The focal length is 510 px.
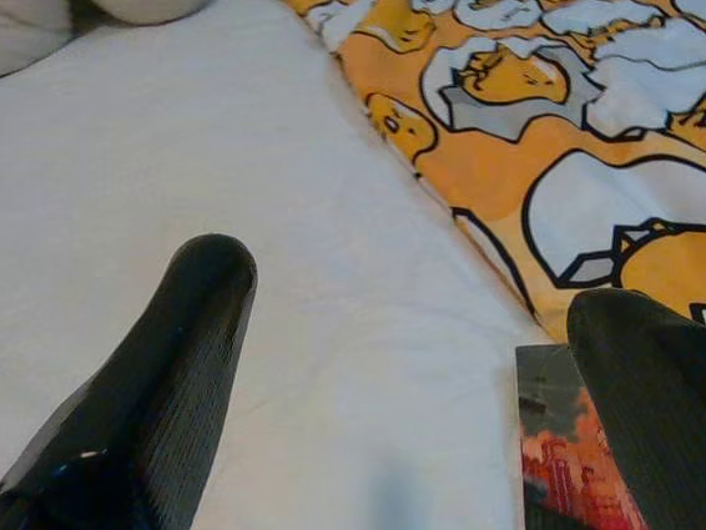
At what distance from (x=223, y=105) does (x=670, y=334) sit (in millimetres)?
545

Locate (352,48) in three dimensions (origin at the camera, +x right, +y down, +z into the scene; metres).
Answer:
(0.000, -0.239, 0.553)

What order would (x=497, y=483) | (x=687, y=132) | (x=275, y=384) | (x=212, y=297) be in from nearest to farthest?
(x=212, y=297)
(x=497, y=483)
(x=275, y=384)
(x=687, y=132)

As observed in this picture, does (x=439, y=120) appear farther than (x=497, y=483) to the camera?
Yes

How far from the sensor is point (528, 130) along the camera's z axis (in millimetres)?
404

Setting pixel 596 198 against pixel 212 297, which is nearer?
pixel 212 297

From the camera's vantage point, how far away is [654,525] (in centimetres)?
7.7

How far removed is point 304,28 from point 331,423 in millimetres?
569

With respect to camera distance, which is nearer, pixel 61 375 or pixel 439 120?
pixel 61 375

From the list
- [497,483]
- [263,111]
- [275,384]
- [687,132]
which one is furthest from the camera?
[263,111]

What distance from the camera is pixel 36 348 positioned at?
1.131ft

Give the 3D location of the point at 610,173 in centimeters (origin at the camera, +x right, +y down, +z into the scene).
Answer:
(18.1, -6.4, 34.7)

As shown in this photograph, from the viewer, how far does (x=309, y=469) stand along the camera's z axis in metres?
0.26

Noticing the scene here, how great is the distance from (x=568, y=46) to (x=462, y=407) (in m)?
0.41

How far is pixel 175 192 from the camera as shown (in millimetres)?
451

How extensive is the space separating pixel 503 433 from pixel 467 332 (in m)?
0.06

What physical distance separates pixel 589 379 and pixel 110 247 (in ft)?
1.30

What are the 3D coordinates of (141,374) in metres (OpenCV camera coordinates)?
(-0.026, 0.014, 0.065)

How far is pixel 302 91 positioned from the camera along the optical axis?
1.793 ft

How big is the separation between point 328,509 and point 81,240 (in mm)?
309

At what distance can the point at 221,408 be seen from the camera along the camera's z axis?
89 mm

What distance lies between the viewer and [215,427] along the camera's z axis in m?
0.09

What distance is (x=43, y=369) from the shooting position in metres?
0.33
